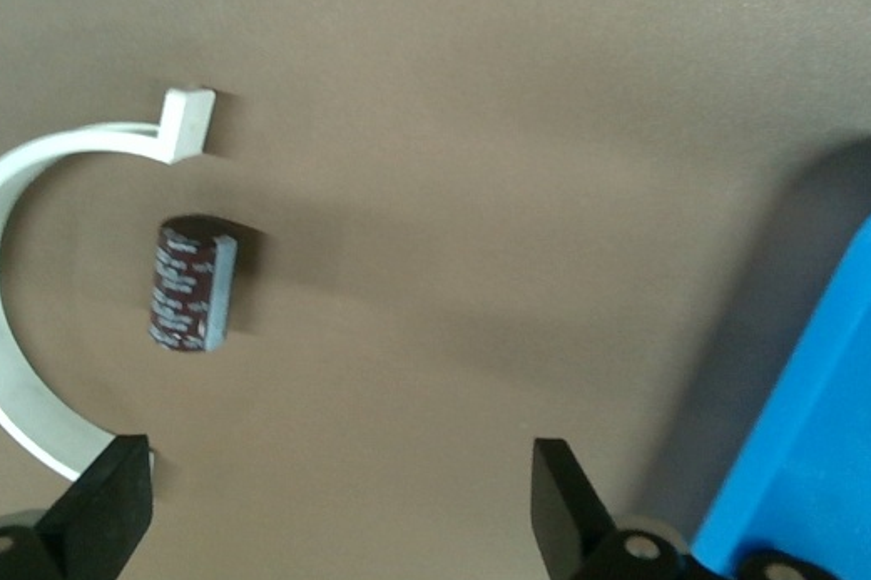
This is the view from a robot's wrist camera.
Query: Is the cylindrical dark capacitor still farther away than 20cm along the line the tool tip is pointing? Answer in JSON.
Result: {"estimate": false}
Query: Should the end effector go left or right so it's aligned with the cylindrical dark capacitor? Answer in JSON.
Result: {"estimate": "left"}
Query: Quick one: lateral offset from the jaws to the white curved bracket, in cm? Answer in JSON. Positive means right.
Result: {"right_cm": -13.7}
